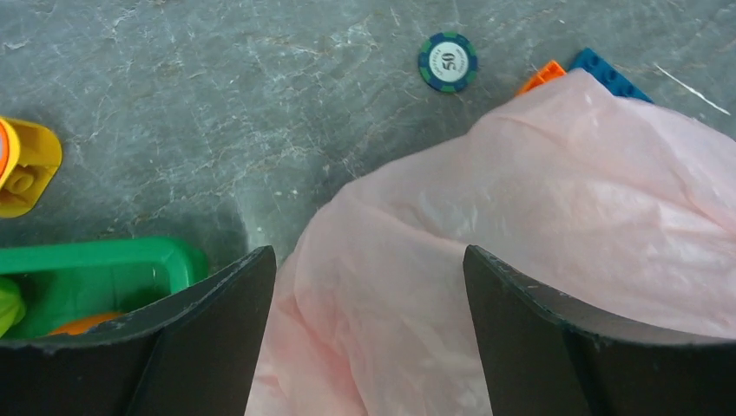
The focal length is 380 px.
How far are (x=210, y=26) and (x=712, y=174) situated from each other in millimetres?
277

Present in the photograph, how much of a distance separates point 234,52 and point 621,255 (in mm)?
242

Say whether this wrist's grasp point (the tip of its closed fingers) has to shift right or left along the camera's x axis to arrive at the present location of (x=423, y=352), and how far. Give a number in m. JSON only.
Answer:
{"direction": "right", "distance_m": 0.023}

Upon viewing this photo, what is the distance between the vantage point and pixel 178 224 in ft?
0.80

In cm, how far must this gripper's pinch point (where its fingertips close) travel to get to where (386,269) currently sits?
2.4

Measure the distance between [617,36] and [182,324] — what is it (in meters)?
0.32

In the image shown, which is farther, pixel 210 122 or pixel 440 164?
pixel 210 122

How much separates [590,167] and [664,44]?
0.596ft

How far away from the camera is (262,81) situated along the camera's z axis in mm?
243

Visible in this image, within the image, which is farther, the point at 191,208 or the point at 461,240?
the point at 191,208

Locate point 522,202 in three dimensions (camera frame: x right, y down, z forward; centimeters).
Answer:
(6.6, -0.3, 16.8)

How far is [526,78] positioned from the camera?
258mm

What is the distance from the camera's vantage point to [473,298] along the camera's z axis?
0.14m

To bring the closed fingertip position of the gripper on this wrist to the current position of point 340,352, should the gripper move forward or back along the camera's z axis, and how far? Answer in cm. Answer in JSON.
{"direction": "forward", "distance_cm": 2.8}

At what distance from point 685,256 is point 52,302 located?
0.34 m

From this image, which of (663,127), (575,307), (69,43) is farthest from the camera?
(69,43)

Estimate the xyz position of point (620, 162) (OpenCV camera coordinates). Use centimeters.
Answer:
(10.6, -2.0, 16.1)

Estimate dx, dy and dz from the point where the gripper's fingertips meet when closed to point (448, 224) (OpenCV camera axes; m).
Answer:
(0.036, -0.012, 0.025)

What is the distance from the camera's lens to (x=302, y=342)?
185mm

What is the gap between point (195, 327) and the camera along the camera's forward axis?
82mm

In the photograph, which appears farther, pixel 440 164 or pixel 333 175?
pixel 333 175

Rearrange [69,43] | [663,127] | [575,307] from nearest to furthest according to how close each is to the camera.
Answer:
[575,307]
[663,127]
[69,43]

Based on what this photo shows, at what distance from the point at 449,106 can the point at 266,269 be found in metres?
0.17

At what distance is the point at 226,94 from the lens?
24.1 cm

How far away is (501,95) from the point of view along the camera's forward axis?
25.7 cm

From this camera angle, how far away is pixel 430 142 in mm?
254

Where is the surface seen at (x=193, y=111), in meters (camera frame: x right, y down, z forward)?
(-0.116, -0.063, 0.240)
